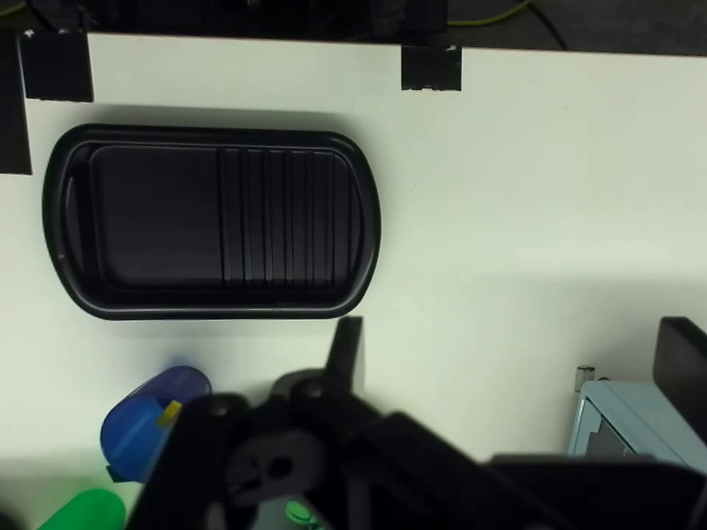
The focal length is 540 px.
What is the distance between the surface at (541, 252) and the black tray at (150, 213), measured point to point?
Around 34.4 centimeters.
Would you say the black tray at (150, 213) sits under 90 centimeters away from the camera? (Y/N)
Y
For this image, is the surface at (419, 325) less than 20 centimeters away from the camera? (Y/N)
N
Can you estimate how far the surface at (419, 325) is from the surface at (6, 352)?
Somewhere around 35.7 centimeters.
